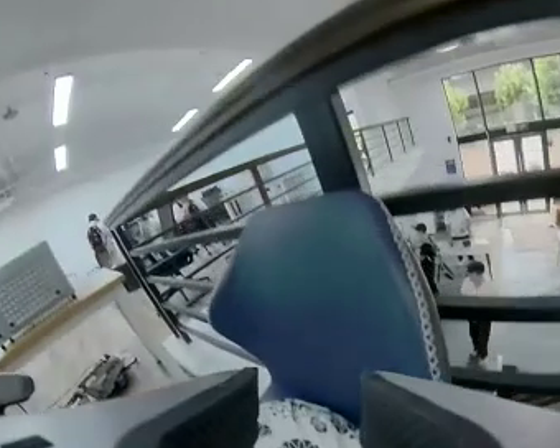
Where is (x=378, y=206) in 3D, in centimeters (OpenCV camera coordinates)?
(11.8, -2.2, 28.7)

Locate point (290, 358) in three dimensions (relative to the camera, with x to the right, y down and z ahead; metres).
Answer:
(0.016, 0.248, 0.420)

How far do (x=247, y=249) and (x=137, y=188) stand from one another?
549 mm

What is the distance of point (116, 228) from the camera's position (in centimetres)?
128.3

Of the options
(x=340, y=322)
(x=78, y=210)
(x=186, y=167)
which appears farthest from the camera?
(x=78, y=210)

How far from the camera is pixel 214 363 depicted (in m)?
1.193

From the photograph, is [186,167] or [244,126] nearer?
[244,126]

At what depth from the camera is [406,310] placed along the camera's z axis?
22.3 centimetres

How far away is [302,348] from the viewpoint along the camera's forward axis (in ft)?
1.267

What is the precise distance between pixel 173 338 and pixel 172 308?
48.0 centimetres

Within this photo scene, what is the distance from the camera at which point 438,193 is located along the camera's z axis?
263 millimetres

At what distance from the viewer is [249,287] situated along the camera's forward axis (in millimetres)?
458

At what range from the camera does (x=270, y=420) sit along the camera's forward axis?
41.1 cm

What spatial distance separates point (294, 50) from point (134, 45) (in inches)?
81.00

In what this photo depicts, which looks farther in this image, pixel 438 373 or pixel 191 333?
pixel 191 333

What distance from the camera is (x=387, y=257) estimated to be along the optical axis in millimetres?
255

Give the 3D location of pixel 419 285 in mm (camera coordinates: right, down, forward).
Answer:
(141, 61, 224)

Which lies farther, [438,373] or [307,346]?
[307,346]

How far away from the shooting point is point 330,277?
0.323 meters

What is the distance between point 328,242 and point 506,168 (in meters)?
6.898

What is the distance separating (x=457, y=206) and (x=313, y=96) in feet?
0.738

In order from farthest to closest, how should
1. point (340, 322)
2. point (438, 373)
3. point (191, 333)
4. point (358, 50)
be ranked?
1. point (191, 333)
2. point (340, 322)
3. point (358, 50)
4. point (438, 373)

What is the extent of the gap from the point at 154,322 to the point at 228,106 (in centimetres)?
252.2
